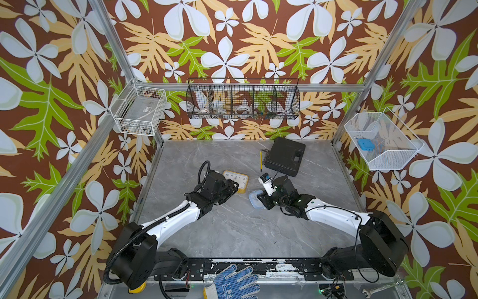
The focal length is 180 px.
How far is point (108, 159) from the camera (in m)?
0.770
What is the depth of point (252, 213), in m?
0.920
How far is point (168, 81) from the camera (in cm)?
94.5
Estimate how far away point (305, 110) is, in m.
1.087
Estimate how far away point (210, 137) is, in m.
1.252
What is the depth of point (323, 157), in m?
1.152
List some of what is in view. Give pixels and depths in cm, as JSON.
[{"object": "black plastic tool case", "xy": [284, 156], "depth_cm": 106.9}, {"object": "blue object in basket", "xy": [365, 144], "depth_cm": 84.9}, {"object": "yellow pencil", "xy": [261, 155], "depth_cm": 115.0}, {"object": "black wire basket", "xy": [211, 98], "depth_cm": 98.1}]
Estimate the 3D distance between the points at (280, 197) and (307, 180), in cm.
45.3
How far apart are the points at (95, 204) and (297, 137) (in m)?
1.154
